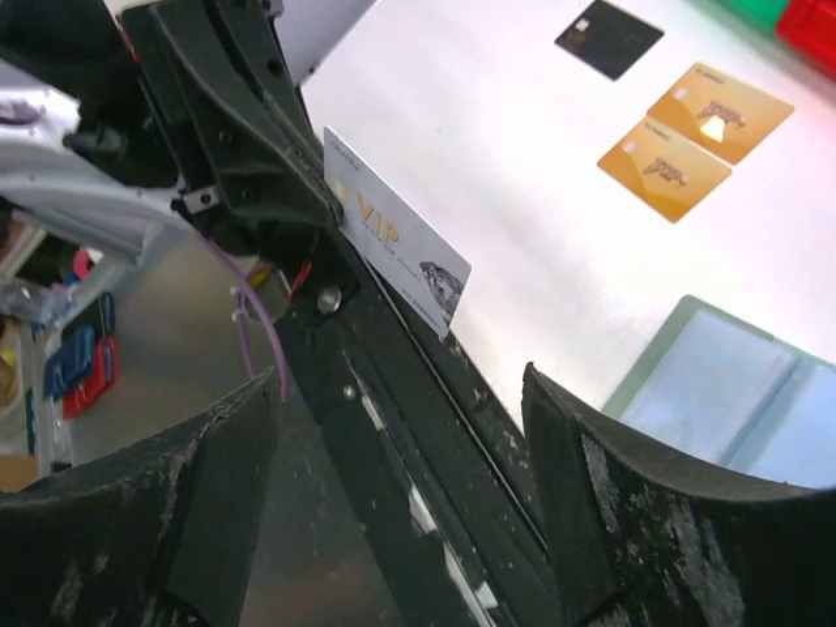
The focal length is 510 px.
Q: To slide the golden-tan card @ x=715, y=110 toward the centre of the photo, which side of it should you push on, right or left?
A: right
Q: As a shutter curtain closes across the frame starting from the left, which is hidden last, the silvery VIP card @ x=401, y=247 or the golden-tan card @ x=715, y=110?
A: the golden-tan card
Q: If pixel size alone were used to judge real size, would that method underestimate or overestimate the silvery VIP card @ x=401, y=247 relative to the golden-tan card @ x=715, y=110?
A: overestimate
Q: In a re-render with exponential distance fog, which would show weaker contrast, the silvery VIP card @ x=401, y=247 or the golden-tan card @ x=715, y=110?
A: the golden-tan card
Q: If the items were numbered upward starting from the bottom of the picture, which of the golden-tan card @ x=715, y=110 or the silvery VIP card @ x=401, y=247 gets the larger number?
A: the golden-tan card
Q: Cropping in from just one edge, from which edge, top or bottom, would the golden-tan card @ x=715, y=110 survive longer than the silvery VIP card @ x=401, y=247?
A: bottom
